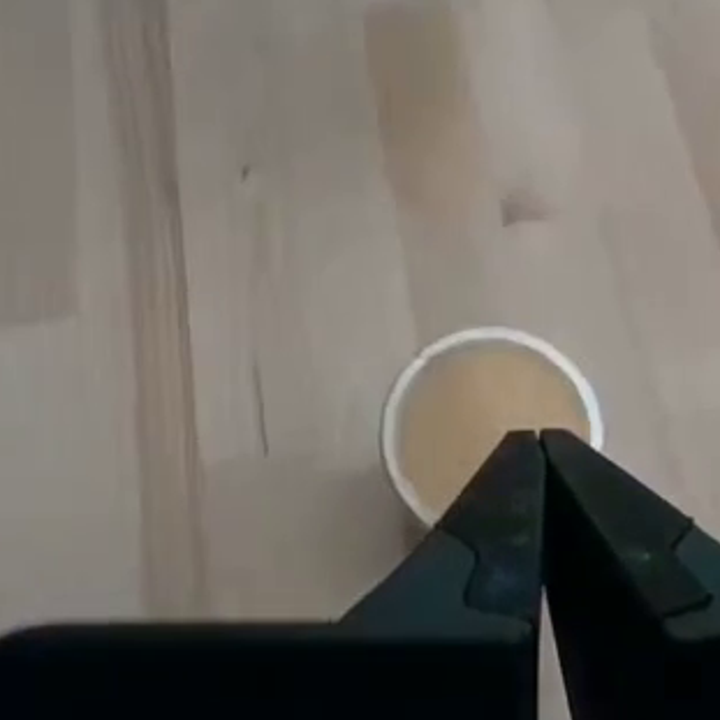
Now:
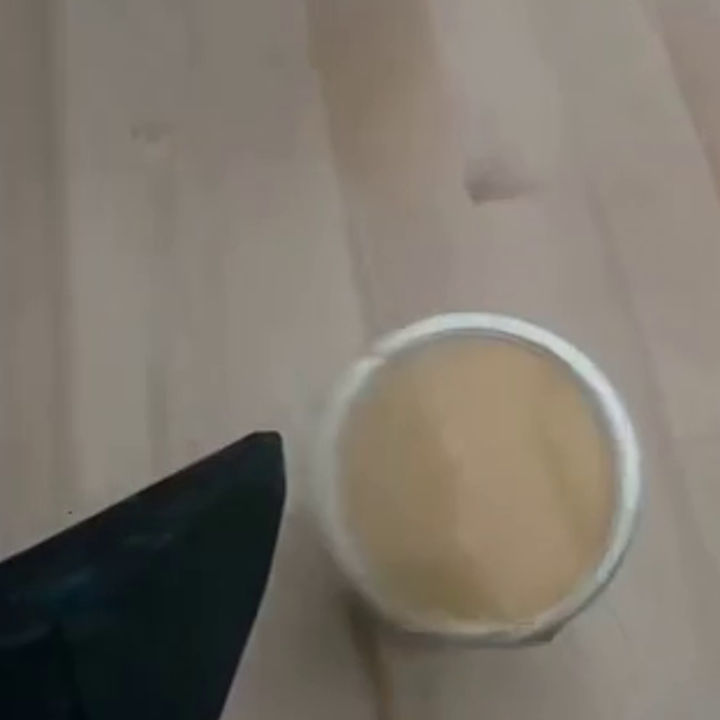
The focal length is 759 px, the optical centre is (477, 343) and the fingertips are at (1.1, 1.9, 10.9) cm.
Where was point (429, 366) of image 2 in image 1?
[458, 368]
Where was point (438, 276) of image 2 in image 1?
[471, 291]
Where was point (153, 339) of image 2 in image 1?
[253, 341]
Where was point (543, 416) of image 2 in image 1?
[537, 407]
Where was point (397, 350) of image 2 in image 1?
[435, 355]
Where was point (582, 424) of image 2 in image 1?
[566, 412]
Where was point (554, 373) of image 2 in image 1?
[546, 374]
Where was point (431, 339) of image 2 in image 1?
[460, 347]
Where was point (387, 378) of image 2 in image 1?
[429, 375]
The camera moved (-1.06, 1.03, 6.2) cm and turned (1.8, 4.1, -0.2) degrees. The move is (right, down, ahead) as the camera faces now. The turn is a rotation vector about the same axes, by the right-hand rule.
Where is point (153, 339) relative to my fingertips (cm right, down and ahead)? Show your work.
In image 1: (253, 341)
Lens distortion: small
Corrected for the turn = (253, 341) rotated by (-1.8, -4.1, 0.2) degrees = (192, 364)
Disparity in x = 192 − 153 = 39 px
Pixels from centre = 192 − 477 = -285 px
Depth = (focal length × move right − pixels from centre × move ahead) ÷ disparity = (759 × (-1.06) − (-285) × 6.2) ÷ 39 = (-804.54 − (-1767)) ÷ 39 = 962.46 ÷ 39 = 24.7 cm
Right of the camera = (x − centre x) × depth ÷ focal length = (153 − 477) × 24.7 ÷ 759 = -10.5 cm
Down from the camera = (y − centre y) × depth ÷ focal length = (339 − 343) × 24.7 ÷ 759 = -0.1 cm
From the fingertips = (right, down, depth) − fingertips = (-10.5, -0.1, 24.7) − (1.1, 1.9, 10.9) = (-11.6, -2.0, 13.8) cm
Between the fingers? no
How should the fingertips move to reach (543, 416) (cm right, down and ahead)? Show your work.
In image 1: (537, 407)
Lens distortion: small
Corrected for the turn = (537, 407) rotated by (-1.8, -4.1, 0.2) degrees = (482, 431)
Disparity in x = 482 − 543 = -61 px
Pixels from centre = 482 − 477 = 5 px
Depth = (focal length × move right − pixels from centre × move ahead) ÷ disparity = (759 × (-1.06) − 5 × 6.2) ÷ (-61) = (-804.54 − 31) ÷ (-61) = -835.54 ÷ (-61) = 13.7 cm
Right of the camera = (x − centre x) × depth ÷ focal length = (543 − 477) × 13.7 ÷ 759 = 1.2 cm
Down from the camera = (y − centre y) × depth ÷ focal length = (416 − 343) × 13.7 ÷ 759 = 1.3 cm
From the fingertips = (right, down, depth) − fingertips = (1.2, 1.3, 13.7) − (1.1, 1.9, 10.9) = (0.1, -0.6, 2.8) cm
Between the fingers? no
